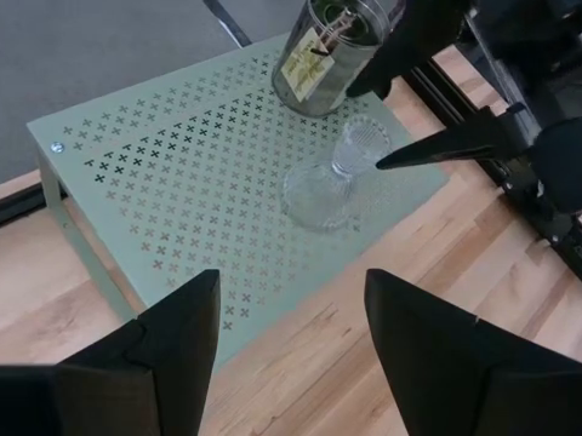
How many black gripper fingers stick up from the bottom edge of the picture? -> Two black fingers stick up from the bottom edge.
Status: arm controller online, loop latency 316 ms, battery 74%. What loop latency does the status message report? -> The reported loop latency is 316 ms.
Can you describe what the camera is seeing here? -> A pale green metal stand with rows of cross-shaped holes sits on a light wooden surface. On it are a clear ribbed glass item and a clear glass container with a label and something inside. Black gripper fingers show at the bottom, and another black gripper reaches in from the right.
In this image, is the point @ (x=324, y=55) less than 10 cm from the tips of the fingers? Write 1 for yes and 0 for no. -> 0
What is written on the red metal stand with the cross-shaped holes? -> The stand is pale green rather than red, and no writing can be seen on it.
